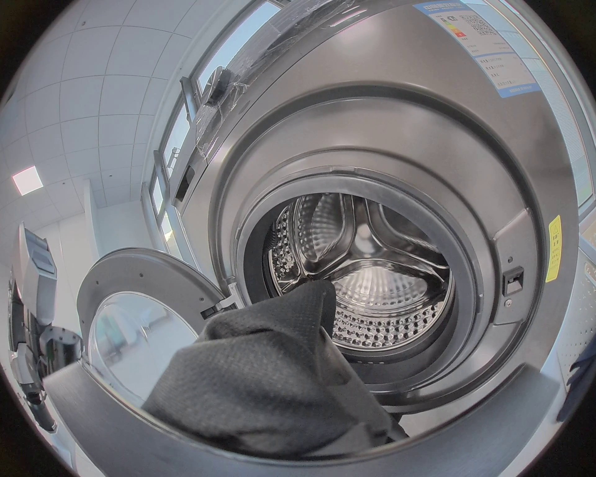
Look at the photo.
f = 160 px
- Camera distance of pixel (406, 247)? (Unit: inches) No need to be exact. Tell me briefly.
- In camera coordinates, pixel (406, 247) has a depth of 14 in.
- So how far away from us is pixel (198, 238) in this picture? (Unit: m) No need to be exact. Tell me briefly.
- Pixel (198, 238) sits 0.31 m from the camera.
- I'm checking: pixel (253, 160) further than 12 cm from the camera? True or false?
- True
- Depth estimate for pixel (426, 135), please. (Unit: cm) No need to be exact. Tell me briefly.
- The camera sees pixel (426, 135) at a depth of 9 cm.
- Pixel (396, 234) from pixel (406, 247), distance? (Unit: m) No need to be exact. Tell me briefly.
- The actual distance between pixel (396, 234) and pixel (406, 247) is close to 0.04 m.
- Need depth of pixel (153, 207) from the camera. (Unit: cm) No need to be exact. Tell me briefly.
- Looking through the camera, pixel (153, 207) is about 301 cm away.
